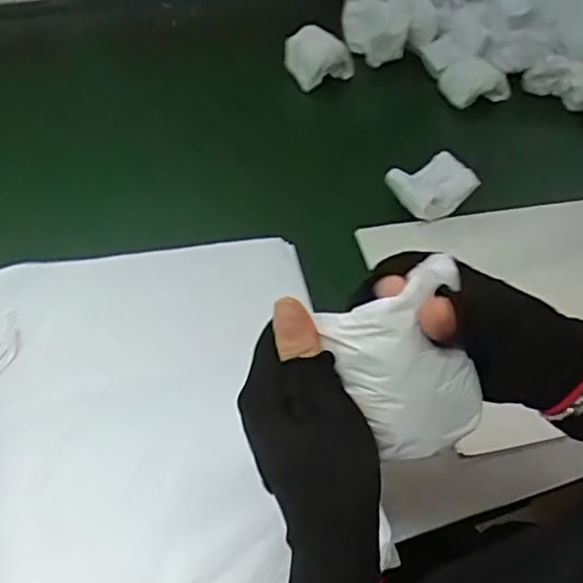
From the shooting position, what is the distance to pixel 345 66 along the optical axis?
3.370 ft

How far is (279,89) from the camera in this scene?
1.112 metres

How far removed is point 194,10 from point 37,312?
792 mm

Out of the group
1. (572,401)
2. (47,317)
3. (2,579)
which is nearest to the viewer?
(572,401)

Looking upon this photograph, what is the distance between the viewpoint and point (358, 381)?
291 millimetres

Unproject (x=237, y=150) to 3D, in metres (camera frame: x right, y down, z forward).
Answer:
(-0.125, -0.325, 1.415)

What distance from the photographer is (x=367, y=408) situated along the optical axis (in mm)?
293

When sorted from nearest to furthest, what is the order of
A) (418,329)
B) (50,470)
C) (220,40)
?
(418,329) → (50,470) → (220,40)

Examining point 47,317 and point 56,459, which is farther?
point 47,317

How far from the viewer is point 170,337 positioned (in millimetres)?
686

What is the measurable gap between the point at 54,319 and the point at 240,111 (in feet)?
2.468

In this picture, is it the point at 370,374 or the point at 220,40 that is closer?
the point at 370,374

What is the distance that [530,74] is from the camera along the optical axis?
3.023 feet

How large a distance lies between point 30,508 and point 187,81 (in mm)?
1024

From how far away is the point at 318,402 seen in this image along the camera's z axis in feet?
0.948

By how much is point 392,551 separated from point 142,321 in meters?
0.359

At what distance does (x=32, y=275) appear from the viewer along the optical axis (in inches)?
27.64

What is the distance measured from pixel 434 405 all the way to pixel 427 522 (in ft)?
0.961

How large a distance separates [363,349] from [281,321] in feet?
0.133

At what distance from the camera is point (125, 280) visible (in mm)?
704

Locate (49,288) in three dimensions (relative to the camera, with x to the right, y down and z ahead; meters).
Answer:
(-0.273, -0.003, 0.692)

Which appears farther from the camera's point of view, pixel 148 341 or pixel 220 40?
pixel 220 40

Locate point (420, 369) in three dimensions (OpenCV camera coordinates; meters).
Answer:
(0.059, 0.036, 0.283)
